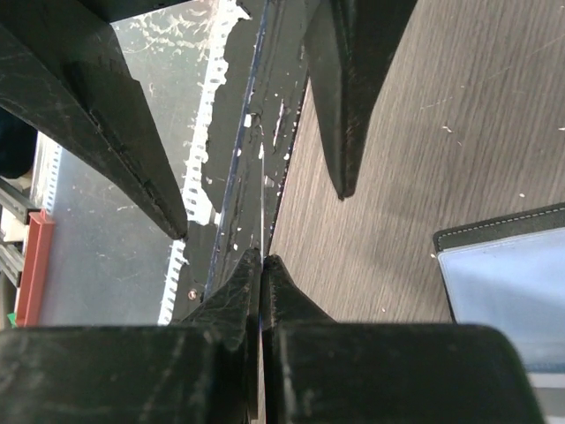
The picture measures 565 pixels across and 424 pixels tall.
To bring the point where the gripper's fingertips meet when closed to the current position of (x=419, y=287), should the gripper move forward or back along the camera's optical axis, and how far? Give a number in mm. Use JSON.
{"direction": "forward", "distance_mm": 94}

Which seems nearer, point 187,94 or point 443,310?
point 443,310

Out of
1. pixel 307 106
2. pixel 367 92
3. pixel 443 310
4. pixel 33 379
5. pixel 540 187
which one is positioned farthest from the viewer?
pixel 307 106

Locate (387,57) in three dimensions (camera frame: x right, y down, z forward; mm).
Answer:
(27, -39, 98)

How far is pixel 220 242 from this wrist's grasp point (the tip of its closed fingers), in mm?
216

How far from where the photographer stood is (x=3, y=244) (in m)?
0.738

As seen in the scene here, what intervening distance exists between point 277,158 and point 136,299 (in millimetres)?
256

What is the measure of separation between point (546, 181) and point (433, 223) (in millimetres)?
62

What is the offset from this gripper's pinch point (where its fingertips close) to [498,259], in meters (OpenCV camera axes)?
(0.123, 0.005, 0.057)

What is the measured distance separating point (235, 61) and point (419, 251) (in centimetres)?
23.7

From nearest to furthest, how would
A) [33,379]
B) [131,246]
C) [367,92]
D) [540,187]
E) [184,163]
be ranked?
[33,379]
[367,92]
[540,187]
[184,163]
[131,246]

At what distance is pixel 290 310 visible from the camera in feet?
0.293

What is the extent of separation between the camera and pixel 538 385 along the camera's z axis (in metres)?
0.190

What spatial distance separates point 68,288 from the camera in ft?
1.840

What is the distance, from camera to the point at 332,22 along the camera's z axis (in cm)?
9.6

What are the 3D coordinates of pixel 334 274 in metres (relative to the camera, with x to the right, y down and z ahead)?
(0.038, 0.046, 0.282)

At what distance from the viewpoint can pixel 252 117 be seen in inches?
13.44

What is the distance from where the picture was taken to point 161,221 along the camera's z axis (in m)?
0.128

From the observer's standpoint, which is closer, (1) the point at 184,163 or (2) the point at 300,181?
(2) the point at 300,181

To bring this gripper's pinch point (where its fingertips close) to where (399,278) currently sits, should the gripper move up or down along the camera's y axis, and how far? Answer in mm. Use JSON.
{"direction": "down", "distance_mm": 24}

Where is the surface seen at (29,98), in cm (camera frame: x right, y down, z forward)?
(-5.5, -2.5, 8.1)

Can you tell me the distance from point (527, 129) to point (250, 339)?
20.8 centimetres

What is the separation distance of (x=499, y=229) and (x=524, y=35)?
0.108 metres

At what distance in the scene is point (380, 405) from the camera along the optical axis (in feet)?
0.101

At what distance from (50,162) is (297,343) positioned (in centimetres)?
71.3

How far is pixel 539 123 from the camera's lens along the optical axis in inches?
8.18
